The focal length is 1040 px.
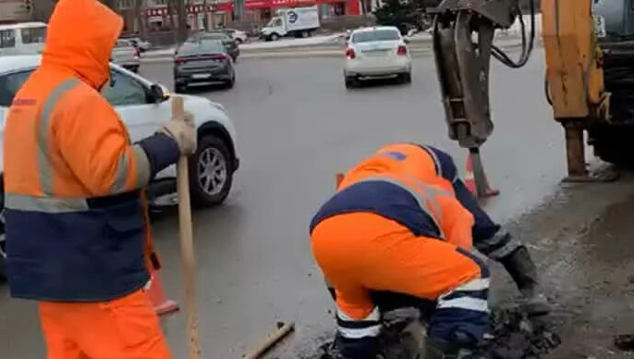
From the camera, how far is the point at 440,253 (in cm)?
446

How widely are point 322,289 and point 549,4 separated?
12.6 ft

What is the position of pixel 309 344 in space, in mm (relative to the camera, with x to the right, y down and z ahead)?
(-44, 910, 5808)

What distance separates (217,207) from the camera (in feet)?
33.7

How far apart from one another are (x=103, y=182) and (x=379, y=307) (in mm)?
1798

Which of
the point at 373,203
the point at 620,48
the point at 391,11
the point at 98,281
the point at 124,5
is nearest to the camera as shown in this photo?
the point at 98,281

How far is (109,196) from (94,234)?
0.15m

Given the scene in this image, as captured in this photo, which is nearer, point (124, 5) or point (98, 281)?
point (98, 281)

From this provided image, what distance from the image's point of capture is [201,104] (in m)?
10.2

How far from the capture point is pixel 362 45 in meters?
25.2

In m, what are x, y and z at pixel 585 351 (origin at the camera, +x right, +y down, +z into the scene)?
(1.34, 0.85, 5.26)

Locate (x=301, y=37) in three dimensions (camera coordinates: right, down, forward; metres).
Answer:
(-1.11, -10.34, 75.43)

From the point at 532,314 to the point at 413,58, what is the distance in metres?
29.8

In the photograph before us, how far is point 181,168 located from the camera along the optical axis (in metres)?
4.26

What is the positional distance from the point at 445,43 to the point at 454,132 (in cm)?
71

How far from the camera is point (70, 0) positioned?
3902 mm

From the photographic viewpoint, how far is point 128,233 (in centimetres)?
389

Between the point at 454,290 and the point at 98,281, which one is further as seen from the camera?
the point at 454,290

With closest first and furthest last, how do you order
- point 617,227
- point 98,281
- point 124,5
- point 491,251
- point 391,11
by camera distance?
point 98,281, point 491,251, point 617,227, point 391,11, point 124,5

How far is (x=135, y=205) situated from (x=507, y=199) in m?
6.17

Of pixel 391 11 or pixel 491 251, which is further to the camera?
pixel 391 11

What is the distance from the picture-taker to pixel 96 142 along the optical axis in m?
3.65

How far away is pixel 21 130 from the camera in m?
3.80
